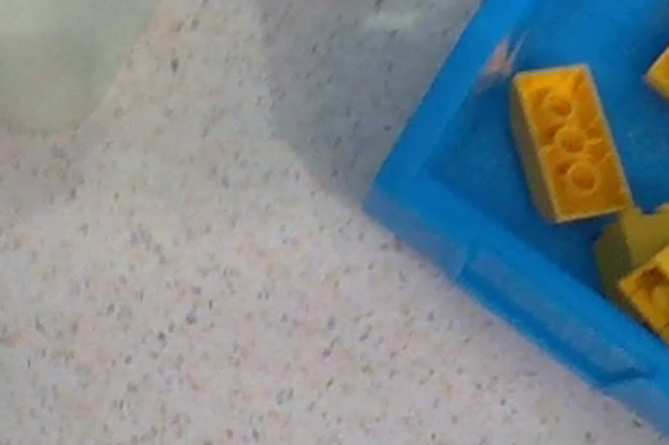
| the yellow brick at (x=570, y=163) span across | 1.5 inches. |
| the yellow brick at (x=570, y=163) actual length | 2.5 inches. |
